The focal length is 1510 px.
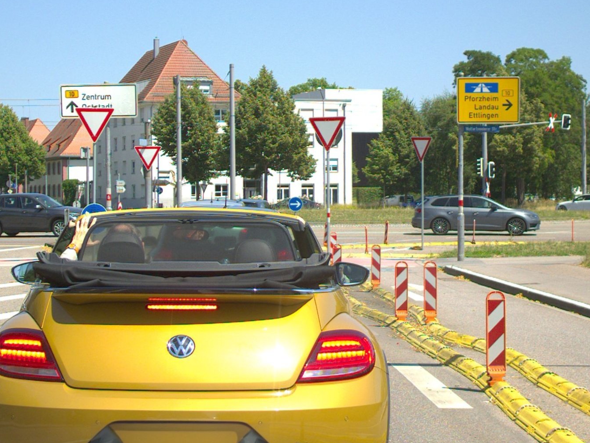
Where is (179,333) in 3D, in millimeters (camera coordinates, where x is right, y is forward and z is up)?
(-464, 6043, -446)

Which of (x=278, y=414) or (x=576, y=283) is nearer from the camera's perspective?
(x=278, y=414)

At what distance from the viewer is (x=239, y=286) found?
626 centimetres

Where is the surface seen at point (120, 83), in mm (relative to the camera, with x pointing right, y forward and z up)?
(-4187, 35999, 3269)

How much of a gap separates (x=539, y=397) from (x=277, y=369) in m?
6.10

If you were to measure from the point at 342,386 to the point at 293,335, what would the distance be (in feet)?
0.93

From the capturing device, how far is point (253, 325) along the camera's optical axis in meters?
6.13

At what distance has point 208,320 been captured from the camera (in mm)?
6160

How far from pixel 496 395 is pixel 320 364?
588 cm

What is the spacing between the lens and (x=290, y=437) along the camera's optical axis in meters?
5.81

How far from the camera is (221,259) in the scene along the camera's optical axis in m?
7.32

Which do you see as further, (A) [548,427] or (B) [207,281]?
(A) [548,427]

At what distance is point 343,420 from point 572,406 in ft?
18.5

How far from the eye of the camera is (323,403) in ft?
19.8

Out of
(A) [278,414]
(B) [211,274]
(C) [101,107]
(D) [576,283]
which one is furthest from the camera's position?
(C) [101,107]

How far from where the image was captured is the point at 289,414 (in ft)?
19.3

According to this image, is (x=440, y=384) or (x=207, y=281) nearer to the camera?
(x=207, y=281)

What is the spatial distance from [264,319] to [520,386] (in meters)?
5.99

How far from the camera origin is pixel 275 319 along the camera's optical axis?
6173 mm

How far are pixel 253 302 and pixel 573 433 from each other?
3917 millimetres

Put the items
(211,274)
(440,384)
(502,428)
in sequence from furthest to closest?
(440,384) > (502,428) > (211,274)

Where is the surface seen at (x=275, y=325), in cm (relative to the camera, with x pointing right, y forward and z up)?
(-8, 614, -42)

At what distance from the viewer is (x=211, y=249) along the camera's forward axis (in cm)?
730
